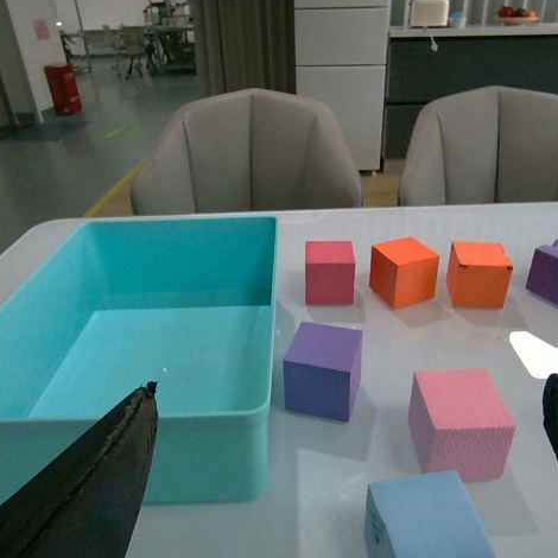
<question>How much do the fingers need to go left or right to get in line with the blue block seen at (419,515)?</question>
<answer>right by 6.4 cm</answer>
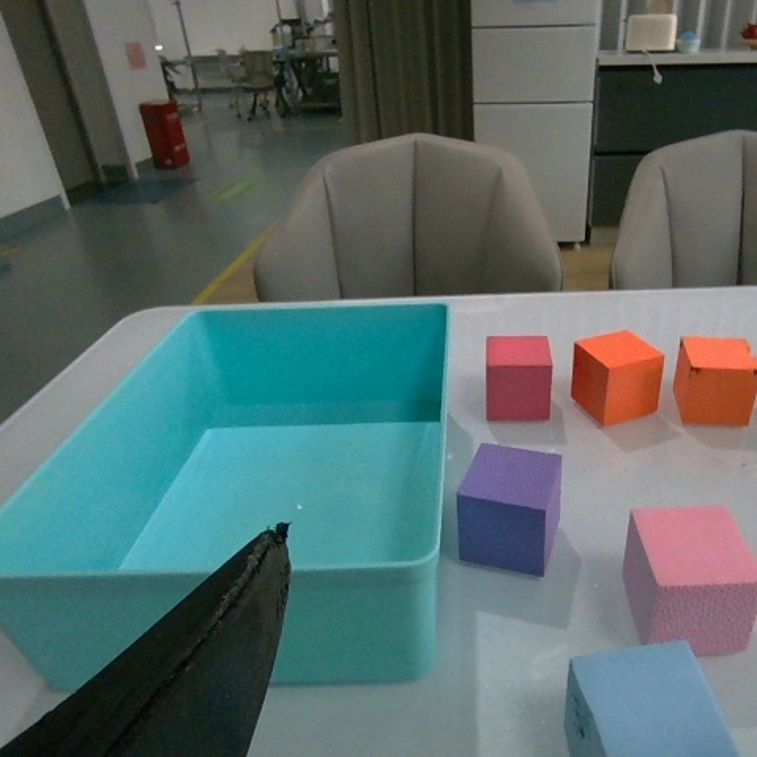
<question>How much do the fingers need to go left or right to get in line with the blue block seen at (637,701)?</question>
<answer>right by 6.4 cm</answer>
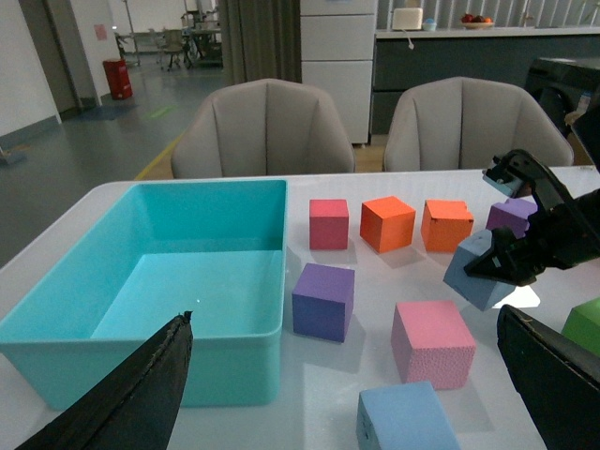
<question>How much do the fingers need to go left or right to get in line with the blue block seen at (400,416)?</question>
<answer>right by 6.5 cm</answer>
